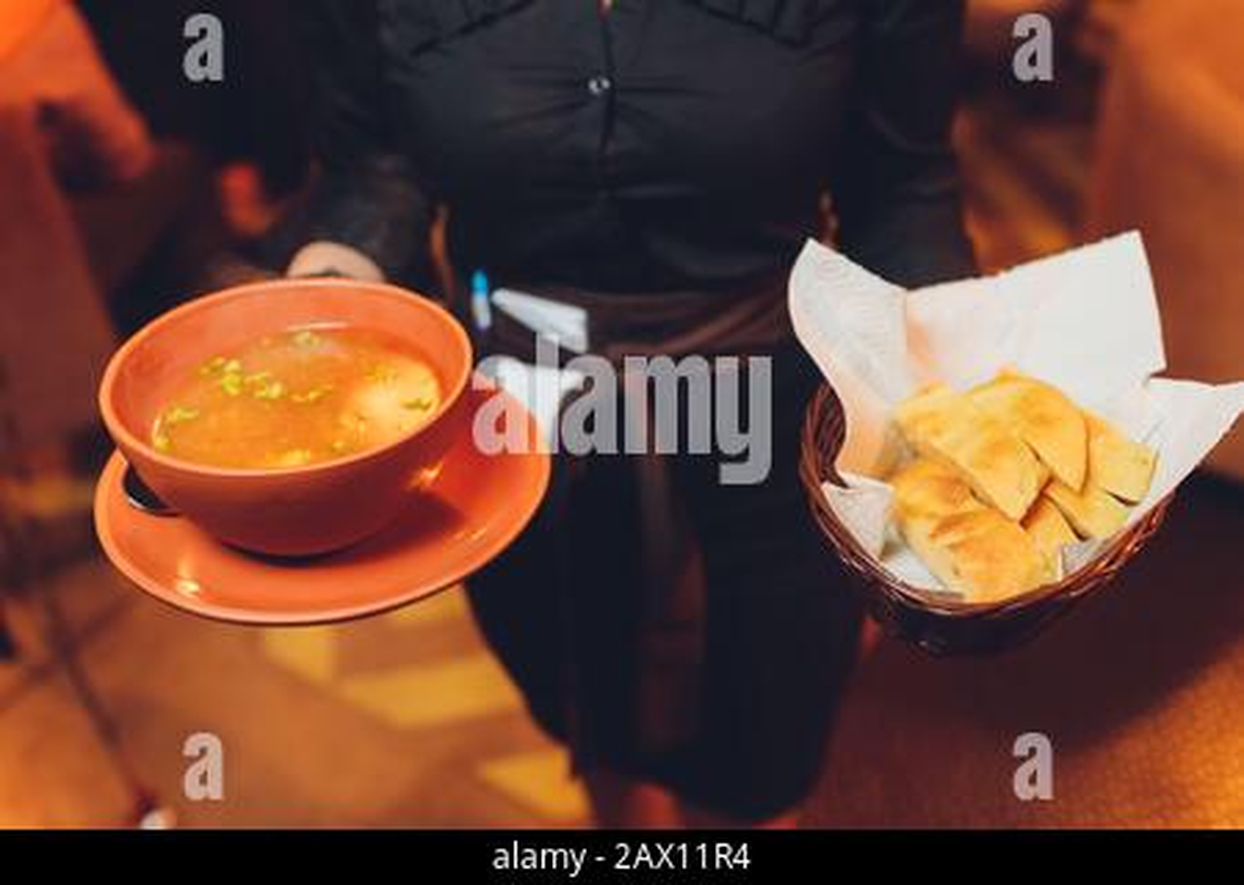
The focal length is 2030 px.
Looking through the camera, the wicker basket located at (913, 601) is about 84.7 cm away.
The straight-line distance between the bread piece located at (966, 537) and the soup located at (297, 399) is 29.3 cm.
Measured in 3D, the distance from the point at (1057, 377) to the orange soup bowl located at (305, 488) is 36.1 cm.
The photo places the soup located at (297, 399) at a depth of 85.9 cm.
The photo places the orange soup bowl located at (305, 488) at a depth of 80.7 cm.
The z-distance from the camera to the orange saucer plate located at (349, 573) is 87.5 cm.
